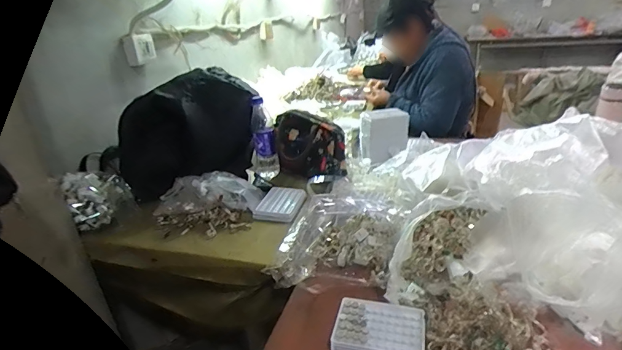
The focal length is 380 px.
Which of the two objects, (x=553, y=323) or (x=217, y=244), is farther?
(x=217, y=244)

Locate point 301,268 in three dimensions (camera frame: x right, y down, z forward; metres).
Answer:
(-0.019, 0.183, 0.737)

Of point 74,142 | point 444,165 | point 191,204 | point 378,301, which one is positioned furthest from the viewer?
point 74,142

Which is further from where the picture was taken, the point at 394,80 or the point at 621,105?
the point at 394,80

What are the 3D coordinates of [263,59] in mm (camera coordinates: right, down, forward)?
(-289, -703, 2275)

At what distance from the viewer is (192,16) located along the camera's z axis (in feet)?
5.412

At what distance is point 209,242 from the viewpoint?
803 mm

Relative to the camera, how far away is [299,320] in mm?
621

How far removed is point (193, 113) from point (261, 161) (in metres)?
0.232

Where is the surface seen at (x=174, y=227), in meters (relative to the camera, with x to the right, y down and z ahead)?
(-0.315, 0.122, 0.867)

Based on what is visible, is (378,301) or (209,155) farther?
(209,155)

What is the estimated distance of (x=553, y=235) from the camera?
479 millimetres

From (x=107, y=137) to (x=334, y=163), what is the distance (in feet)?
2.445

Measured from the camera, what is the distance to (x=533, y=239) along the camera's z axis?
492 mm

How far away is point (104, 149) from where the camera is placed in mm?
1184

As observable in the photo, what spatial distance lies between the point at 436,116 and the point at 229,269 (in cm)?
112.6

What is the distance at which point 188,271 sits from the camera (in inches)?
30.13

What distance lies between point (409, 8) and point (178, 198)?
48.70 inches

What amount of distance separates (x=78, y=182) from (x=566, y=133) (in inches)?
40.32

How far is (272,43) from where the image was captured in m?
2.555

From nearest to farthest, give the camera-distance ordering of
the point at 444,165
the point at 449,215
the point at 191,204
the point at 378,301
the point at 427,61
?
the point at 378,301 → the point at 444,165 → the point at 449,215 → the point at 191,204 → the point at 427,61

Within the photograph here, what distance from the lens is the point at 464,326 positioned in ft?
1.772

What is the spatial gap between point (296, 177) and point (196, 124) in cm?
32.6
